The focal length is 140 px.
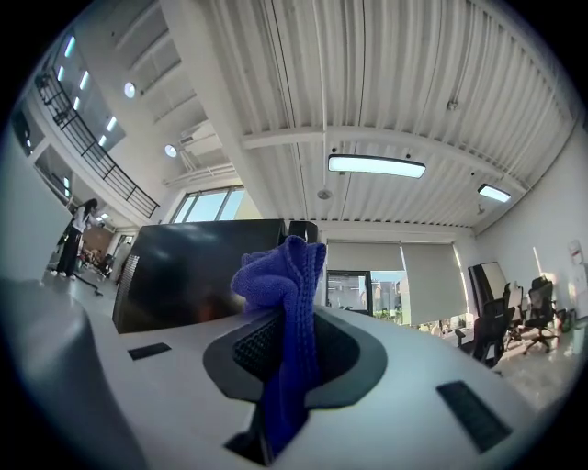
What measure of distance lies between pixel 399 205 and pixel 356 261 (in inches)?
57.04

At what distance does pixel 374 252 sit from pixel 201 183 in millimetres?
6507

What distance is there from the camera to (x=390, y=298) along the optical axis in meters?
2.468

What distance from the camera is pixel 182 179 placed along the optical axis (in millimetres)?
4842

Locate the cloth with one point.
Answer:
[289, 322]

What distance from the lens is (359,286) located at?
2618 mm

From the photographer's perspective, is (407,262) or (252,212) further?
(252,212)

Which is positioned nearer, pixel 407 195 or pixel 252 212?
pixel 407 195

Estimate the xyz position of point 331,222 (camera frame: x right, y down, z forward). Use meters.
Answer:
(0.739, -0.325, 3.078)

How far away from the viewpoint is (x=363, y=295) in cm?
253.9

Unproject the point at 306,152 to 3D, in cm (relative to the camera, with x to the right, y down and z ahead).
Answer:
(10.8, -114.2, 171.3)

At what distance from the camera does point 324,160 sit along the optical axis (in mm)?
1531

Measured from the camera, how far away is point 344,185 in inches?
84.36

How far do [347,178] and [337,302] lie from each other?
2284 millimetres

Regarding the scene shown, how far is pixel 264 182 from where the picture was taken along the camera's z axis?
2170 mm

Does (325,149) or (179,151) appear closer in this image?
(325,149)

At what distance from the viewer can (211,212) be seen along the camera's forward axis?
4.490m

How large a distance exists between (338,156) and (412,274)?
294.9 cm
